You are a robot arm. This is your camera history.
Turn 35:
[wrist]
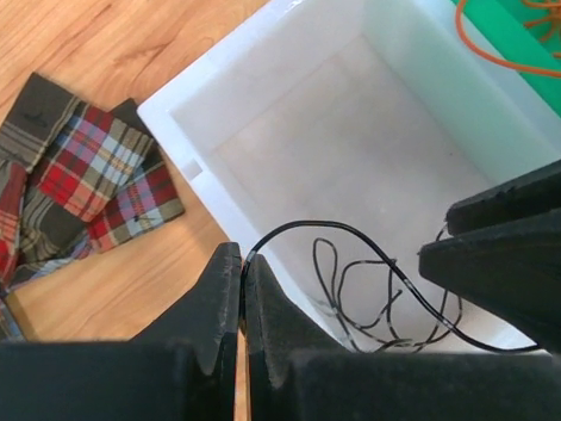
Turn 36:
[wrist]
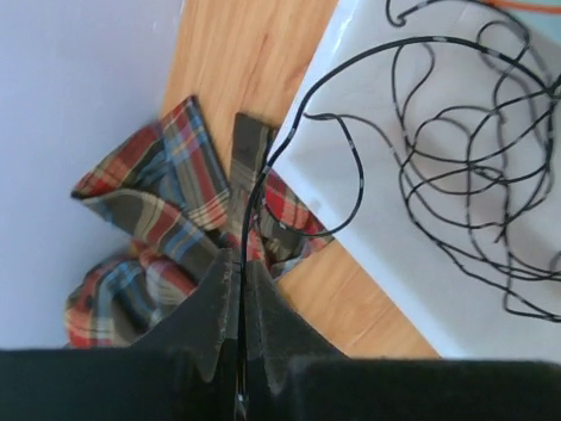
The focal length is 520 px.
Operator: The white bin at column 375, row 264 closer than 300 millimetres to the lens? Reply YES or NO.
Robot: YES
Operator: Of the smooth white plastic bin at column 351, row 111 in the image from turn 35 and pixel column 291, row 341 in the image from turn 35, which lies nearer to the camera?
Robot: Pixel column 291, row 341 in the image from turn 35
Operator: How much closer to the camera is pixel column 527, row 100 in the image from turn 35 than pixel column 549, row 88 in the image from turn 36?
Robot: 32 millimetres
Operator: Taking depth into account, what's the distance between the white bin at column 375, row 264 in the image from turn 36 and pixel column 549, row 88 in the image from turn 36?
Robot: 103 millimetres
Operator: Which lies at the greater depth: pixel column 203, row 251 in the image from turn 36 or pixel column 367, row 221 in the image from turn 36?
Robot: Pixel column 203, row 251 in the image from turn 36
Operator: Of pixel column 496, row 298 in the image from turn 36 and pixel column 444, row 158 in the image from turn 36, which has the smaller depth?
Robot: Pixel column 496, row 298 in the image from turn 36
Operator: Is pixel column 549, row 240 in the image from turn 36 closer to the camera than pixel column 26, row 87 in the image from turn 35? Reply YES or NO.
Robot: YES
